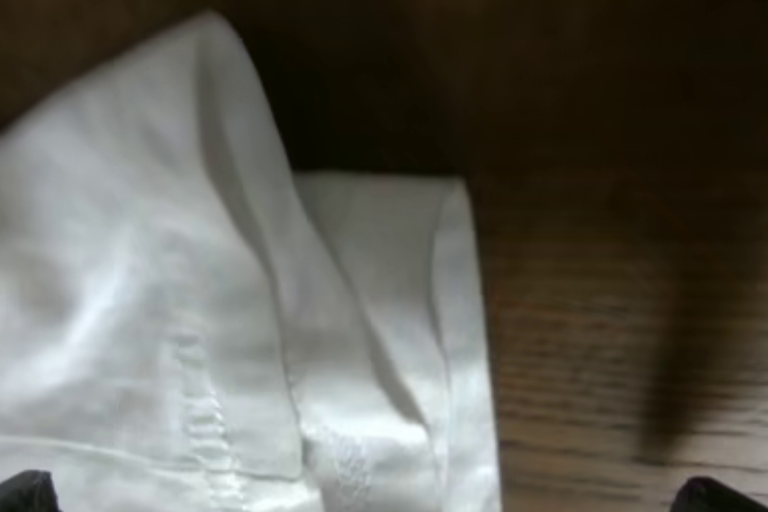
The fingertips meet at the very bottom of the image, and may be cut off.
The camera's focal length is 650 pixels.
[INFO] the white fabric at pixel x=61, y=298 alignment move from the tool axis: left: 6.1cm; up: 1.2cm
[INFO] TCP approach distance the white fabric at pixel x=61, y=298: 4.3cm
